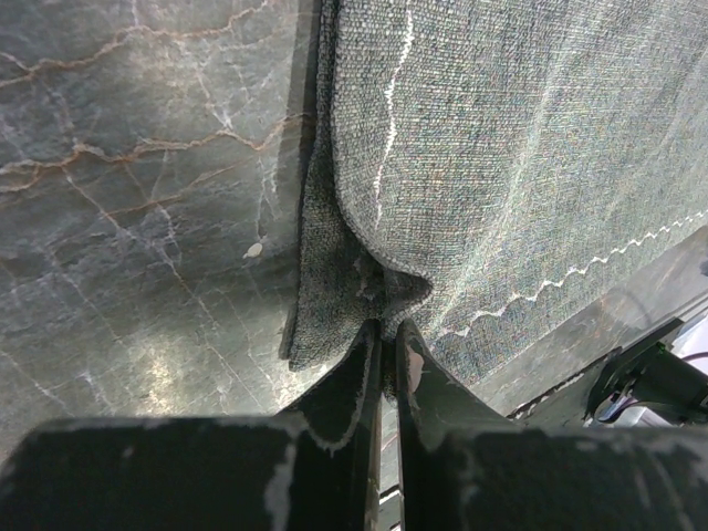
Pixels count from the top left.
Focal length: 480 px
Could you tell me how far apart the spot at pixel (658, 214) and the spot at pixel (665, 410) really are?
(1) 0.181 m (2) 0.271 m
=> (2) 0.271 m
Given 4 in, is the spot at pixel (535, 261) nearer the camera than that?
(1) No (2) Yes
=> (1) No
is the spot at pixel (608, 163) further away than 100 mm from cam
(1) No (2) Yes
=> (2) Yes
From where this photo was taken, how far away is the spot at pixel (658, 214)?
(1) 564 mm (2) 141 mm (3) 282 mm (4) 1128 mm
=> (3) 282 mm
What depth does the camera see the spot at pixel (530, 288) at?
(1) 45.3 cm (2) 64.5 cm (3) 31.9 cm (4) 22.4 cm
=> (4) 22.4 cm
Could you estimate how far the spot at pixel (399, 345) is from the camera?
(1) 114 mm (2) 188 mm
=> (1) 114 mm
